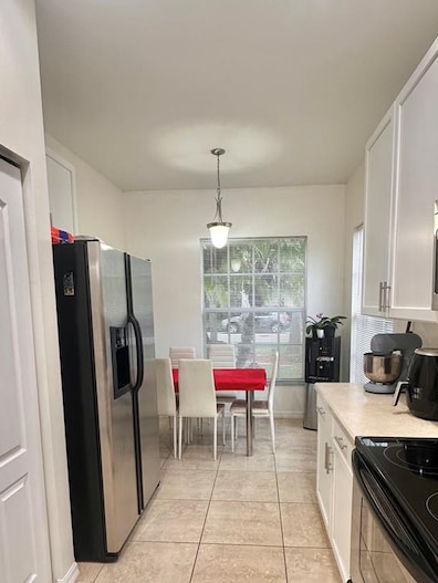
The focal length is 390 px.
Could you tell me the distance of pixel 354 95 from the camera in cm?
285

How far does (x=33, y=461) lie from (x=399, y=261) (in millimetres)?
1993

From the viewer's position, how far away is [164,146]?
3.72m

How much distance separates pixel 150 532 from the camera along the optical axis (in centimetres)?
234

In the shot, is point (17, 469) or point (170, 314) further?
point (170, 314)

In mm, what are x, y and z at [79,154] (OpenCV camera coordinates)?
(-1284, -1217, 3894)

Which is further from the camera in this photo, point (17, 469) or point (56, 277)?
point (56, 277)

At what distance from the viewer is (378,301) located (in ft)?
7.17

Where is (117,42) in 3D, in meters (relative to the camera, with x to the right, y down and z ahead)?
(-0.53, -1.28, 2.32)

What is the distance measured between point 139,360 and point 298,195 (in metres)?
3.20

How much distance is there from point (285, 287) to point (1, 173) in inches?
144

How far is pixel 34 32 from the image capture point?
79.7 inches

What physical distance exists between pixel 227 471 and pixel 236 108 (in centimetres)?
287

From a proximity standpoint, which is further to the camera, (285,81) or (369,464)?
(285,81)

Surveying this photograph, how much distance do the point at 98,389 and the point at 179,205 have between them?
11.2 ft

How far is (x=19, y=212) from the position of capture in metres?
1.83

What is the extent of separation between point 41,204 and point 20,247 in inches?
11.0

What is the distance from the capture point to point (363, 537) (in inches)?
53.7

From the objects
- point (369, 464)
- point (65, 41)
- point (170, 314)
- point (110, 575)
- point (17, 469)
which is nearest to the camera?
point (369, 464)

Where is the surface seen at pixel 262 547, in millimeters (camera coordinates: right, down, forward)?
(265, 1552, 2137)

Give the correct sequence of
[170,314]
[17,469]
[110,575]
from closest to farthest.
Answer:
[17,469] → [110,575] → [170,314]

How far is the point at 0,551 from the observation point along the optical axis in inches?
57.8

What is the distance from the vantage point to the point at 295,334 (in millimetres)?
4886
